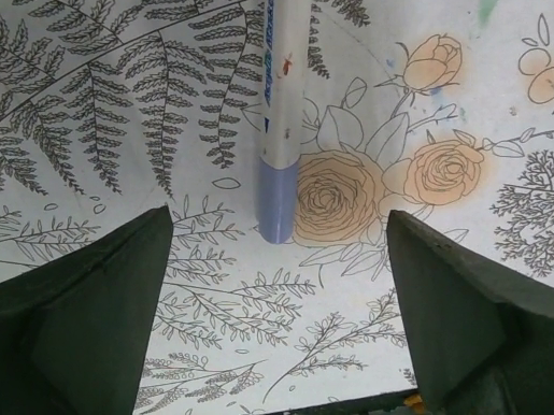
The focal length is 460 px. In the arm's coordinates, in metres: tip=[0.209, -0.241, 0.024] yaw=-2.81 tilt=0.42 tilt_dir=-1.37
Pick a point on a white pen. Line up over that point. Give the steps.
White pen: at (280, 197)
Where the gripper would land: (276, 211)
Offset right in the picture ~ 0.001 m
Offset up in the picture ~ 0.006 m
Picture right, in the arm's axes = (cos(yaw), sin(yaw)) = (cos(-2.81), sin(-2.81)) = (-0.946, -0.326)
Picture up, in the arm's axes = (-sin(yaw), cos(yaw)) = (0.326, -0.946)
Move = offset right * picture right + offset up * picture up = 0.001 * (-0.946, -0.326) + 0.006 * (0.326, -0.946) = (0.001, -0.006) m
New position = tip + move = (0.209, -0.241) + (0.001, -0.006) = (0.210, -0.247) m
Distance to move = sqrt(0.001**2 + (-0.006)**2) = 0.006 m
Lined up before moving (within 0.02 m)? 0.006 < 0.02, so yes
